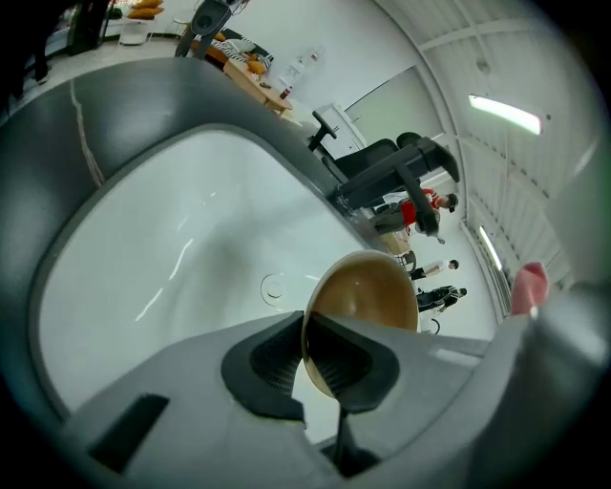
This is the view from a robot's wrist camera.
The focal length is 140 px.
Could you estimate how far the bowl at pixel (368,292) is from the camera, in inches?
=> ~5.6 in
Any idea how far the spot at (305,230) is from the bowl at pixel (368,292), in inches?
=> ~4.7 in
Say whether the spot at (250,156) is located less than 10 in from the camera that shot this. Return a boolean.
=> true
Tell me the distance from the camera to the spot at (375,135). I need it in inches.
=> ~96.3 in
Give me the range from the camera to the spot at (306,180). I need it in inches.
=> ~7.7 in
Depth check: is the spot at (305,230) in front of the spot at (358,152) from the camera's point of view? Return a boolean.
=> true
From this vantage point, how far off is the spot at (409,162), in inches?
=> ~6.5 in
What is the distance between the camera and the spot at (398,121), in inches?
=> ~83.4 in
